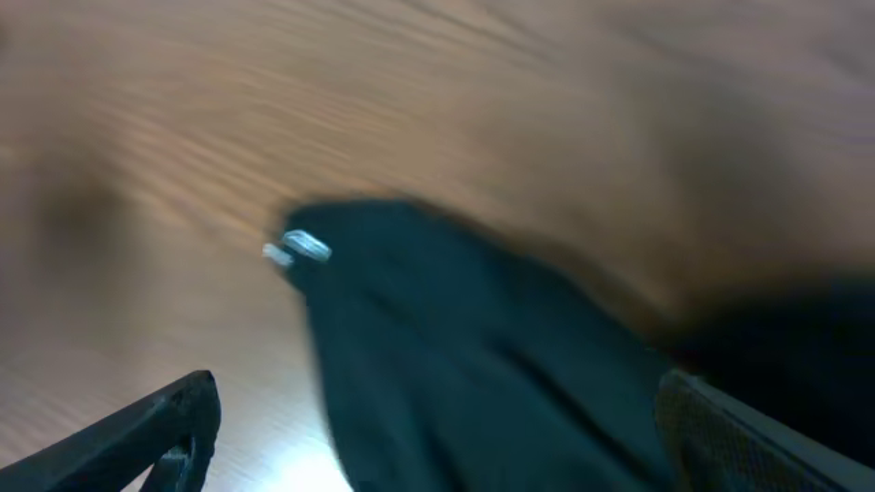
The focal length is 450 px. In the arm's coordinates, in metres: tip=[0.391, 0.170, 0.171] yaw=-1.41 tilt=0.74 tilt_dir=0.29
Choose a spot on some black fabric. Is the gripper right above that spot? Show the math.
Black fabric: pixel (490, 381)
Where the gripper would land: (468, 391)
Offset right in the picture ≈ 0.013 m
Offset up in the picture ≈ 0.006 m
Picture right, in the arm's axes = (cos(yaw), sin(yaw)) = (cos(-1.41), sin(-1.41)) = (0.160, -0.987)
Picture up, in the arm's axes = (-sin(yaw), cos(yaw)) = (0.987, 0.160)
Move = offset right * picture right + offset up * picture up = 0.013 * (0.160, -0.987) + 0.006 * (0.987, 0.160) = (0.008, -0.012) m
New position = tip + move = (0.391, 0.170) + (0.008, -0.012) = (0.399, 0.158) m
Distance to move = sqrt(0.008^2 + (-0.012)^2) = 0.014 m
Lined up (within 0.02 m)? 0.014 < 0.02, so yes
